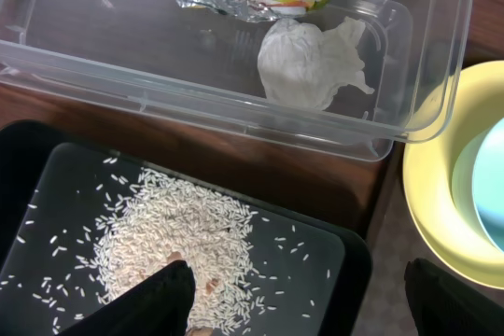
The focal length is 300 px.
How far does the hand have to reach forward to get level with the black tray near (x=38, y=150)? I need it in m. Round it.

0.14 m in the pointing direction.

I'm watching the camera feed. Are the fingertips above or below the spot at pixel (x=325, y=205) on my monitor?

In the photo, the fingertips are below the spot at pixel (x=325, y=205).

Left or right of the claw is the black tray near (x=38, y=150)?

That's left.

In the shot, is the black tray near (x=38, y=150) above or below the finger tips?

In the shot, the black tray near (x=38, y=150) is above the finger tips.

